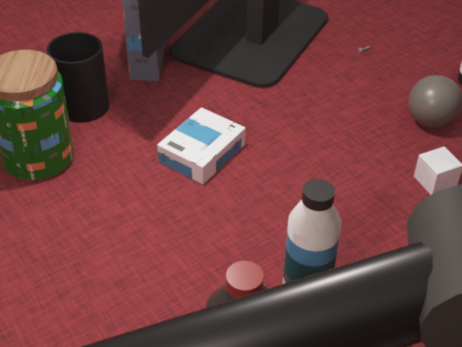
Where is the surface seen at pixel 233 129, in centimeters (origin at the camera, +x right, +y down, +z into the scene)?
(0.3, -5.4, 93.7)

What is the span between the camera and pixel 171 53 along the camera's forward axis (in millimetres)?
1089

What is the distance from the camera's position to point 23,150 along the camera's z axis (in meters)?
0.87

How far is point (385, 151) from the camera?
0.95 m

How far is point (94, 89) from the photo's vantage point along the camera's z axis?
0.96m

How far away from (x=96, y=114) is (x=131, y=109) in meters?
0.05

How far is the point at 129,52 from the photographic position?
1.02 m

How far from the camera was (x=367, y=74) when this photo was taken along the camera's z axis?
1.07m

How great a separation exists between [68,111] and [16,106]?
0.15 m

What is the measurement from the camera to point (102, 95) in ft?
3.21

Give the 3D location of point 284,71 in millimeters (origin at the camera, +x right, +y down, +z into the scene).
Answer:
(74, -140, 1064)

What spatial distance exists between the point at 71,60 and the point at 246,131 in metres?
0.25

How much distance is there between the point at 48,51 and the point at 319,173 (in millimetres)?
362

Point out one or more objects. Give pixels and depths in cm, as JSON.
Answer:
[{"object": "ball", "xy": [435, 101], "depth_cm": 94.2}, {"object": "mug", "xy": [81, 74], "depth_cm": 93.9}]

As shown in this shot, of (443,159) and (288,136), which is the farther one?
(288,136)

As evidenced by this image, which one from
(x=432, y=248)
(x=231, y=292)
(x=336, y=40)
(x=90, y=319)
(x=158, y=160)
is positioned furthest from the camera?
(x=336, y=40)

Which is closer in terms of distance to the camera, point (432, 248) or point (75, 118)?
point (432, 248)

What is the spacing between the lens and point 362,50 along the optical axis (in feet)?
3.64
